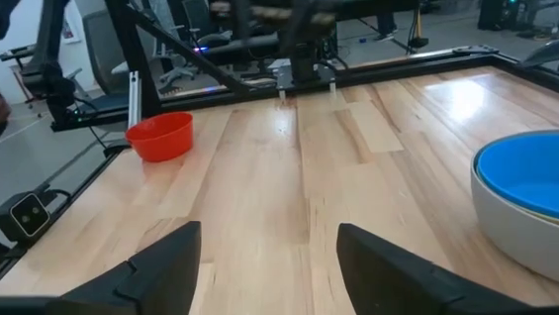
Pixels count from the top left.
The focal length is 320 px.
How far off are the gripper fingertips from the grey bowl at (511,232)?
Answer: 21.9 centimeters
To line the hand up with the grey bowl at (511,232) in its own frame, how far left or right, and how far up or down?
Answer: right 18.1 centimeters and down 6.1 centimeters
